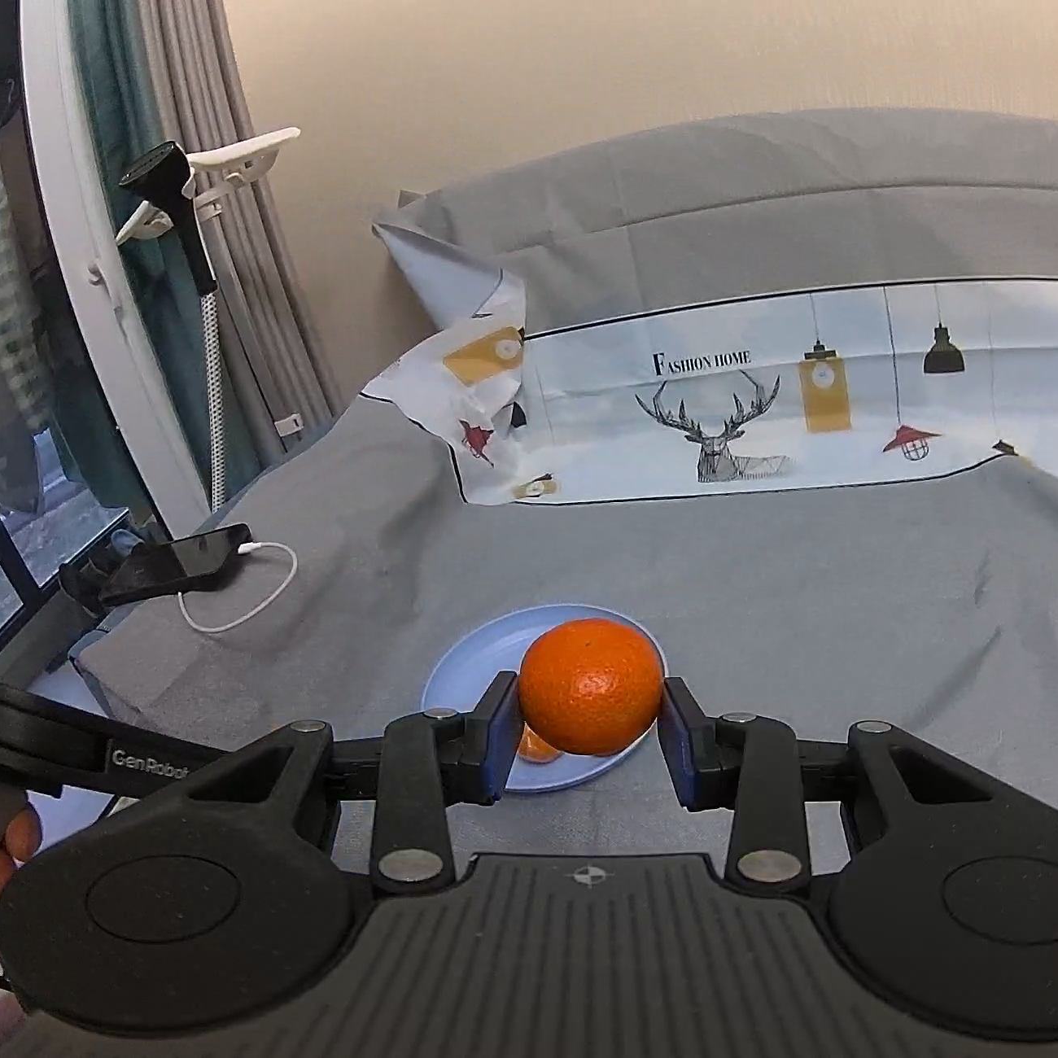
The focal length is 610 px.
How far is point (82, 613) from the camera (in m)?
1.767
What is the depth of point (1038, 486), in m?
0.519
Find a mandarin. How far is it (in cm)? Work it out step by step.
Pixel: (592, 686)
Edge pixels: (517, 683), (661, 690)
Apparent size = √((661 - 517)² + (690 - 683)²) = 144 px
True size ≈ 3.1 cm
Depth = focal length · true size / apparent size = 610 · 3.1 / 144 = 13.1 cm
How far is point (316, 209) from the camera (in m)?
0.957
